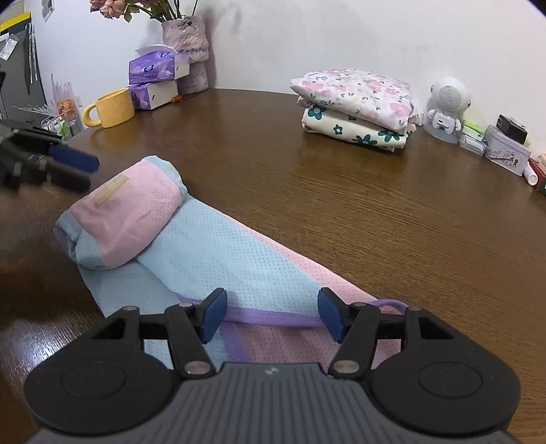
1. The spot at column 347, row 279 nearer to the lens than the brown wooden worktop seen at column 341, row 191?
yes
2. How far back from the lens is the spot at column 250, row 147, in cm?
It's 34.8 cm away.
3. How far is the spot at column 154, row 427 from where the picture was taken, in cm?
About 3.2 cm.
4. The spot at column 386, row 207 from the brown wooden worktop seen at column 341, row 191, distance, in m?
The distance is about 0.052 m.
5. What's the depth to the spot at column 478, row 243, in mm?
It's 206 mm away.
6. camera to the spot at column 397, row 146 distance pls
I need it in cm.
That's 31.0 cm.
